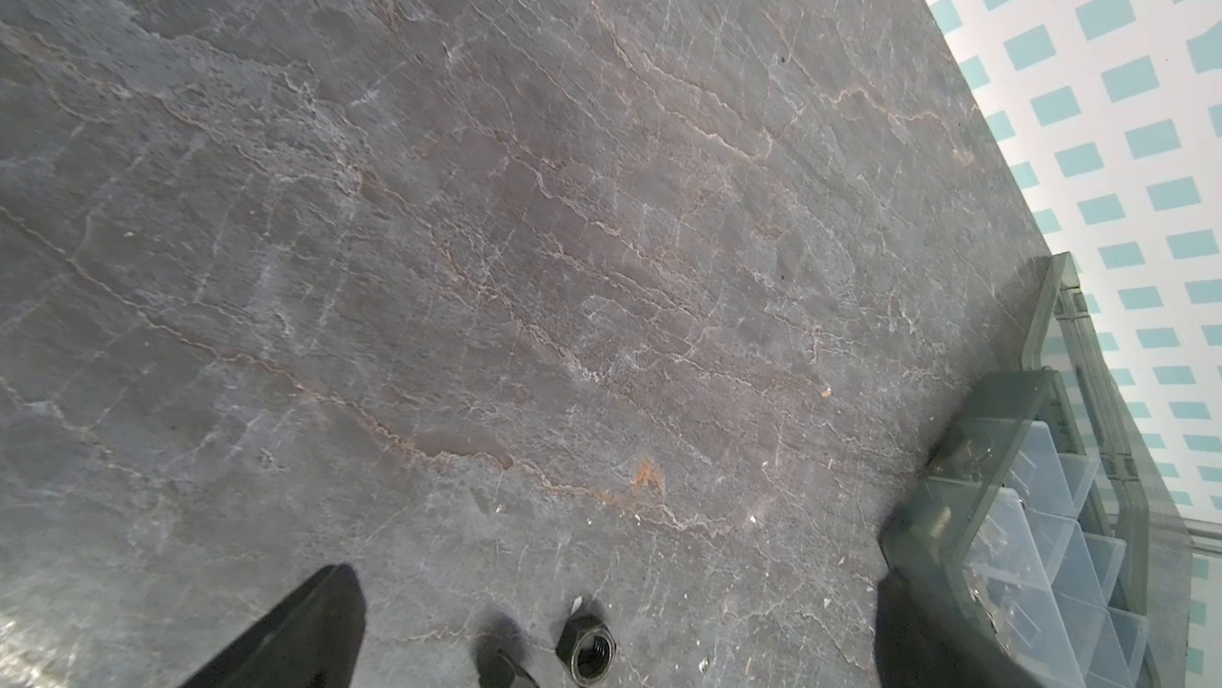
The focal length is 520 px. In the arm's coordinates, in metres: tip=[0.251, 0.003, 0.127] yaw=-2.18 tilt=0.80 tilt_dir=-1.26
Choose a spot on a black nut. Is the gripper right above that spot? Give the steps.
Black nut: at (584, 649)
Going straight down, the gripper lands at: (435, 489)
Offset right in the image: about 0.062 m
Offset up in the image: about -0.065 m
Image right, in the arm's axes = (cos(yaw), sin(yaw)) = (cos(-2.18), sin(-2.18)) = (-0.572, -0.820)
Image up, in the arm's axes = (-sin(yaw), cos(yaw)) = (0.820, -0.572)
Move = offset right * image right + offset up * image up = 0.062 * (-0.572, -0.820) + (-0.065) * (0.820, -0.572) = (-0.089, -0.014) m
Target = tip + move = (0.251, 0.003) + (-0.089, -0.014) = (0.162, -0.011) m
Distance to move = sqrt((-0.089)^2 + (-0.014)^2) = 0.090 m
Lined up (within 0.02 m)? 0.090 >= 0.02, so no
